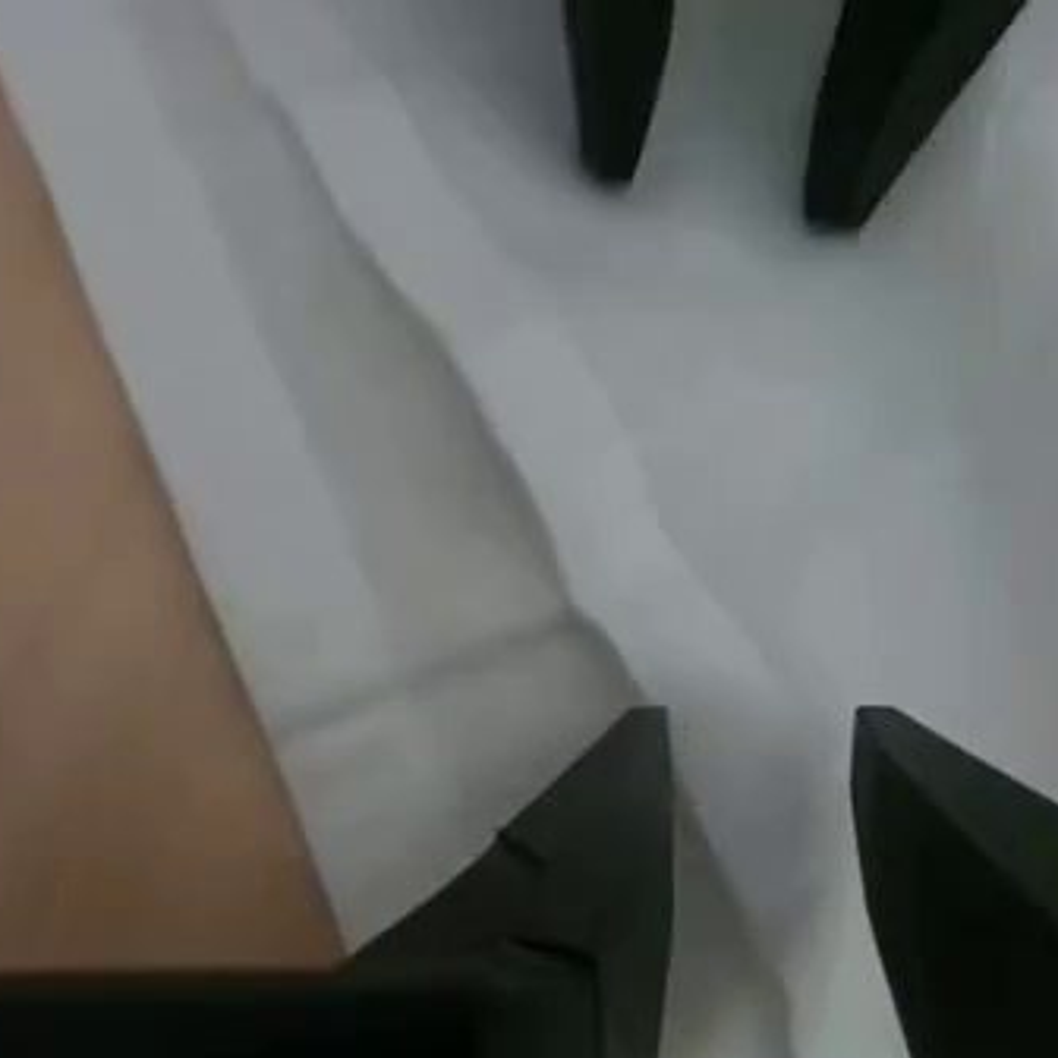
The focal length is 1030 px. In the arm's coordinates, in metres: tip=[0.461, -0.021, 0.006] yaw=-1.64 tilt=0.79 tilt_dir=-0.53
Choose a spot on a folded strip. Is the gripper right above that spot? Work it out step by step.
Folded strip: at (593, 599)
Spot straight below the gripper: (715, 756)
Error right in the image ≈ -0.015 m
Error up in the image ≈ 0.016 m
Image right, in the arm's axes = (cos(yaw), sin(yaw)) = (cos(-1.64), sin(-1.64)) = (-0.069, -0.998)
Image up, in the arm's axes = (-sin(yaw), cos(yaw)) = (0.998, -0.069)
Move = error right × image right + error up × image up = -0.015 × (-0.069, -0.998) + 0.016 × (0.998, -0.069) = (0.017, 0.014) m
Target = tip + move = (0.461, -0.021) + (0.017, 0.014) = (0.478, -0.007) m
Distance to move = √(0.017² + 0.014²) = 0.022 m
Lined up (within 0.02 m)? 0.022 ≥ 0.02, so no
